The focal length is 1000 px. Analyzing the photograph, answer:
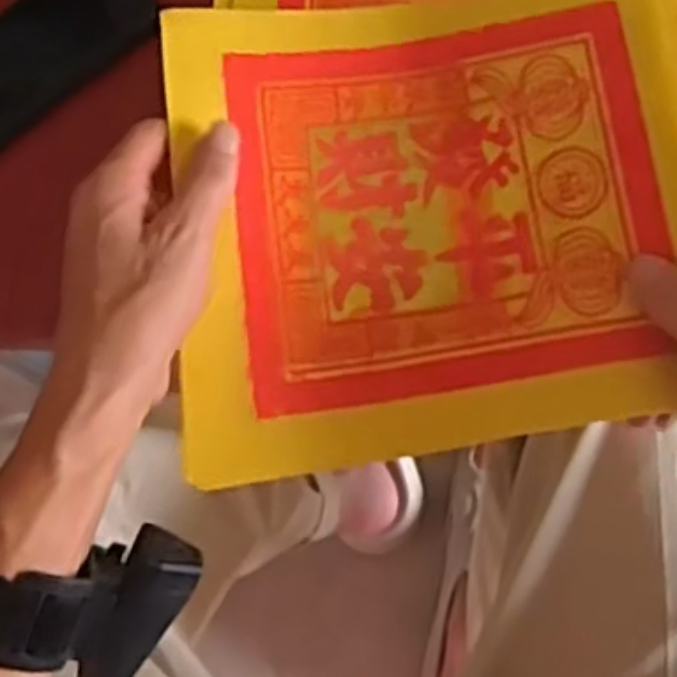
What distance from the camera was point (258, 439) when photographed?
0.485 metres

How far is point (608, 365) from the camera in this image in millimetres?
469

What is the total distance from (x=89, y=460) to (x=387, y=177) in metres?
0.194

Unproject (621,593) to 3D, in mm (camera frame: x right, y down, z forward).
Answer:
(153, 134, 565)

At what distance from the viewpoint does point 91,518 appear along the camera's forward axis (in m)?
0.437

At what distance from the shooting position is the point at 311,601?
115.6 cm

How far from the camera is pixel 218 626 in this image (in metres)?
1.127

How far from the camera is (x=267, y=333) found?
0.486 meters

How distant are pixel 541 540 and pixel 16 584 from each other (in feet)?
0.976

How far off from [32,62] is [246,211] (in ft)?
0.712

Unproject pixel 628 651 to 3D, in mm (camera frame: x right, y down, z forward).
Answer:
(154, 161, 557)

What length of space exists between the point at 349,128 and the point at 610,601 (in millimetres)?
291

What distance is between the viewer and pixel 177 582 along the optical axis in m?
0.459

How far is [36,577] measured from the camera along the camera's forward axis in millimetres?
420

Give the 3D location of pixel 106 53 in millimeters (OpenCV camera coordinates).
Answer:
(-147, -180, 622)

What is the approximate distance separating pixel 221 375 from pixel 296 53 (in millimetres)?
167

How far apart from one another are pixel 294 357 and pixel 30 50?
0.281 meters

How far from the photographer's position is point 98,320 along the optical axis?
1.406 feet
